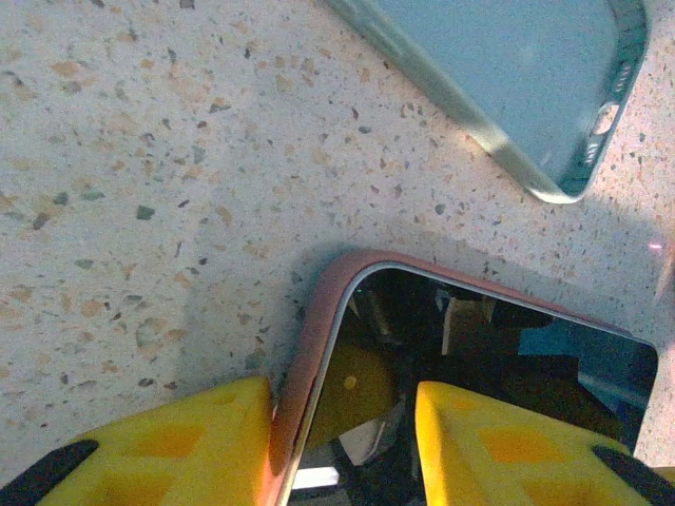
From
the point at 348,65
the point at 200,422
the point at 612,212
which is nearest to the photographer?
the point at 200,422

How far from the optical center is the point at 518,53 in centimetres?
11.8

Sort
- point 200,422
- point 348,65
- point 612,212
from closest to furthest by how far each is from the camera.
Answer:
1. point 200,422
2. point 348,65
3. point 612,212

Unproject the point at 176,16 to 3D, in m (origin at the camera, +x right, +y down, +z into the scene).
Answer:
(-0.029, -0.043, 0.075)

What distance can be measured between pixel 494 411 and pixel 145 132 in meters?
0.081

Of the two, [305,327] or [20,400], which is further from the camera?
[305,327]

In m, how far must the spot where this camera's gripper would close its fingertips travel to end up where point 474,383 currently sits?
0.038

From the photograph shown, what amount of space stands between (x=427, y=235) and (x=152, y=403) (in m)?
0.077

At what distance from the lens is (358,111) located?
96 mm

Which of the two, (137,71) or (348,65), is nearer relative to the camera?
(137,71)

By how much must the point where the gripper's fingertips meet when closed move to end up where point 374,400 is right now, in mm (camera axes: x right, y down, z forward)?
(7, 0, 2)

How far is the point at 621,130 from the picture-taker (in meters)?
0.154

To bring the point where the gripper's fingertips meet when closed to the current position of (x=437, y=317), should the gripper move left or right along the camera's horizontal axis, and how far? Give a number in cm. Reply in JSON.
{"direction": "right", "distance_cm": 2.3}

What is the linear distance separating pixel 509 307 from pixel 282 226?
0.066 m

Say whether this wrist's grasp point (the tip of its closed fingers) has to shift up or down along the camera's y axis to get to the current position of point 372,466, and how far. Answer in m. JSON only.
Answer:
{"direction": "down", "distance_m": 0.017}

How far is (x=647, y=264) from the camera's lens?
7.04 inches

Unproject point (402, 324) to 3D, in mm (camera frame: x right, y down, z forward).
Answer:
(15, 17, 96)

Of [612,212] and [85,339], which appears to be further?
[612,212]

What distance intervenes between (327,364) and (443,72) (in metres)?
0.071

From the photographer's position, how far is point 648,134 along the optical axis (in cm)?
16.4

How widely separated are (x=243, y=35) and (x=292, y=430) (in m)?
0.081

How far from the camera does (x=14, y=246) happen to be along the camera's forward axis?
67 millimetres

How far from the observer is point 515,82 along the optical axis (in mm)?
119

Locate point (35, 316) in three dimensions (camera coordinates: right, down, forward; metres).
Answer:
(-0.052, 0.011, 0.070)

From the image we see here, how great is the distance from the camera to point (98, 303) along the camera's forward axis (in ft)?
0.245

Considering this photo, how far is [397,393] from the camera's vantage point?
98 millimetres

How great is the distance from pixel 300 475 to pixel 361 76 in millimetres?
91
